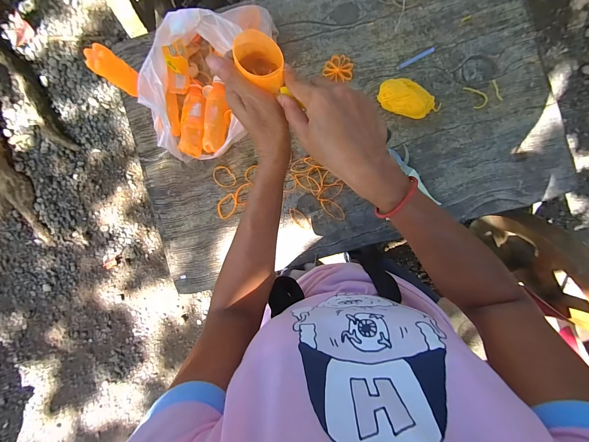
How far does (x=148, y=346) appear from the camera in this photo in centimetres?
143.1

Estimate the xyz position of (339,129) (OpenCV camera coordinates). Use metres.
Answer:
(0.040, -0.082, 0.246)

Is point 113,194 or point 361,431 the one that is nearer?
point 361,431

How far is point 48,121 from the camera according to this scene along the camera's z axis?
1.40 metres

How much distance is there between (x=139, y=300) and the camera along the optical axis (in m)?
1.43

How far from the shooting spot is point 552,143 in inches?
22.91

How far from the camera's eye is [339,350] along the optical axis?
0.24 metres

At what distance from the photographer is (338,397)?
0.21m

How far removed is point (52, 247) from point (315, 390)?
1743 mm

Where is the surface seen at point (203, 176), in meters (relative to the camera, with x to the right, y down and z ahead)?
(-0.212, -0.105, 0.637)

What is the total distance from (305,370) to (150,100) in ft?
1.78

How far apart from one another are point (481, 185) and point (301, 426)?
2.024 feet

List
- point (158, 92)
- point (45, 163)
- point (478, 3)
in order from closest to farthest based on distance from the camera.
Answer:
point (158, 92) → point (478, 3) → point (45, 163)

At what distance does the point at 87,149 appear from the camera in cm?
139.4

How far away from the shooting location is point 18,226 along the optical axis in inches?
55.23

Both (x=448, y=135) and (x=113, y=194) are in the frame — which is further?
(x=113, y=194)

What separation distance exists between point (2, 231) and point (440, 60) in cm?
202.5

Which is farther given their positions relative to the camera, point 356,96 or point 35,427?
point 35,427

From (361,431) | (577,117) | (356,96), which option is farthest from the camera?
(577,117)

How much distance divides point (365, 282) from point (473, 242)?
0.14 m

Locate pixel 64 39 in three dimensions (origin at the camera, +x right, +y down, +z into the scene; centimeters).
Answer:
(-116.6, -91.9, 138.3)

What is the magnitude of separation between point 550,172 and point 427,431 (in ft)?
2.16

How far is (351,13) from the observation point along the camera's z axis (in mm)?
606
